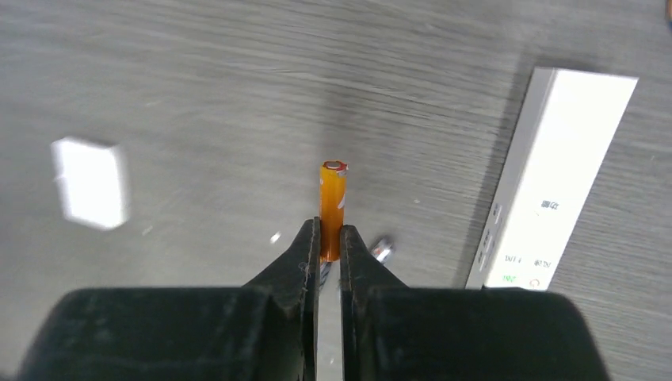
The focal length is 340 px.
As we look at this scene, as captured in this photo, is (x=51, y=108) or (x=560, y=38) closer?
(x=560, y=38)

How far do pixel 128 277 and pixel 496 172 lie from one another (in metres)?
0.23

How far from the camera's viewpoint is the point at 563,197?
0.467ft

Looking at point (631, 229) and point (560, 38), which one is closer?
point (560, 38)

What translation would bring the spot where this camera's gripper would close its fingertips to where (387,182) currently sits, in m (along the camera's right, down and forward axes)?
(0.029, -0.022, 0.027)

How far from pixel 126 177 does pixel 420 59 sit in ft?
0.56

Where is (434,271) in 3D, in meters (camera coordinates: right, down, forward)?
(0.054, 0.045, 0.192)

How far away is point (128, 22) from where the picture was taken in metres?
0.16

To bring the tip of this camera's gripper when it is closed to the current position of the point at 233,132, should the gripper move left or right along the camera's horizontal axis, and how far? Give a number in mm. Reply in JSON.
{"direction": "left", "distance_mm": 51}

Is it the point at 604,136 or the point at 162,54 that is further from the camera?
the point at 162,54

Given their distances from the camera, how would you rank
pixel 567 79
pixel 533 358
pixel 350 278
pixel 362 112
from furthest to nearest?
pixel 362 112 > pixel 567 79 > pixel 350 278 > pixel 533 358

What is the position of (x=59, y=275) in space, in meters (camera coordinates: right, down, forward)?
(-0.187, 0.056, 0.228)

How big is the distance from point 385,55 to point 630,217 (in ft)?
0.47

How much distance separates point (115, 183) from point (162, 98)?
6.0 centimetres

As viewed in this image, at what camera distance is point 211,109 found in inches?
6.82

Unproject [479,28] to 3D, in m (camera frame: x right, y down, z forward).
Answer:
(0.061, -0.070, 0.146)

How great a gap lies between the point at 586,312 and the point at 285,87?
20.4 centimetres

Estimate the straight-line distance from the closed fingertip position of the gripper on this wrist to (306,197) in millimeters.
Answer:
40

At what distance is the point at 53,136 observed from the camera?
0.622ft

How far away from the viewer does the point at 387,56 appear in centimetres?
15.4

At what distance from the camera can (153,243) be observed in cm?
20.8

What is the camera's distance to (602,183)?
6.43 inches

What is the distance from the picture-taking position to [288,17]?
153 millimetres

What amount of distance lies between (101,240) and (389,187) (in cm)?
18.1

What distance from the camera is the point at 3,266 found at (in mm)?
231

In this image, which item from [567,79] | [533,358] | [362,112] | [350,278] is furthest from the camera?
[362,112]

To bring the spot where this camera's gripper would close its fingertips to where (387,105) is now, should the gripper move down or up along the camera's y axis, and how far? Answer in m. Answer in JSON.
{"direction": "up", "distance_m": 0.058}
